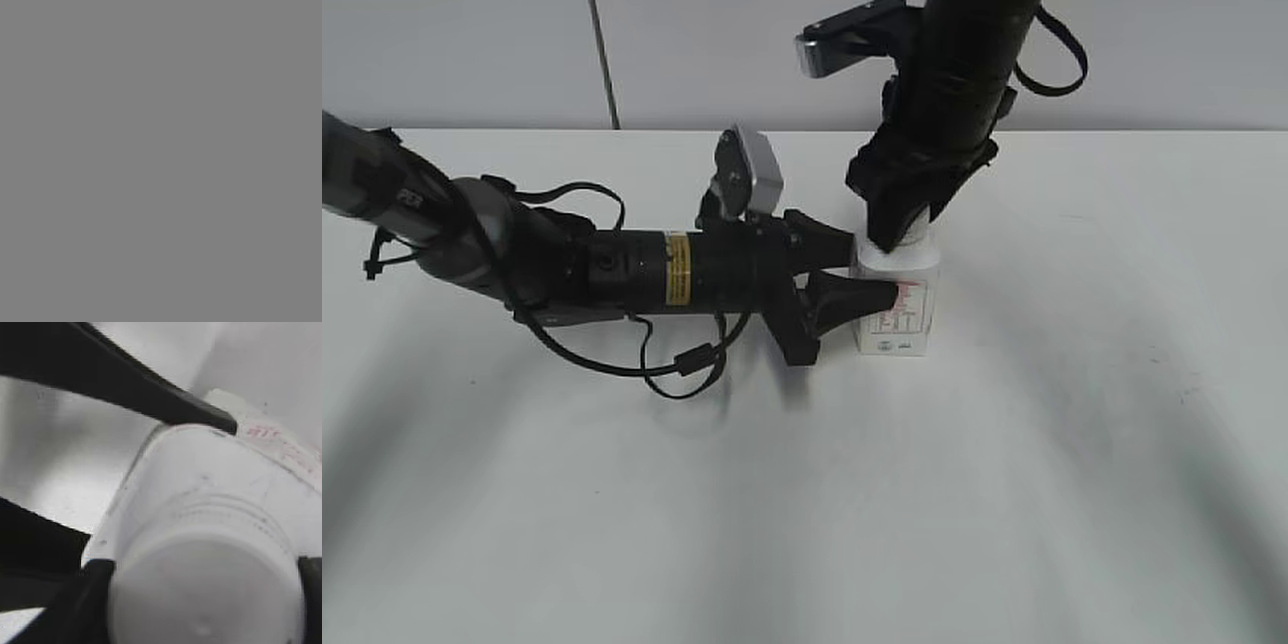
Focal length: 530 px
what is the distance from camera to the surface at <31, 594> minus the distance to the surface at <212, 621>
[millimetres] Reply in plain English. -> 51 millimeters more distance.
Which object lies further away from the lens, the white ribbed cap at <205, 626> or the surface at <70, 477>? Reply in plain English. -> That's the surface at <70, 477>.
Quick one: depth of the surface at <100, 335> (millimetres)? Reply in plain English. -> Roughly 136 millimeters from the viewpoint.
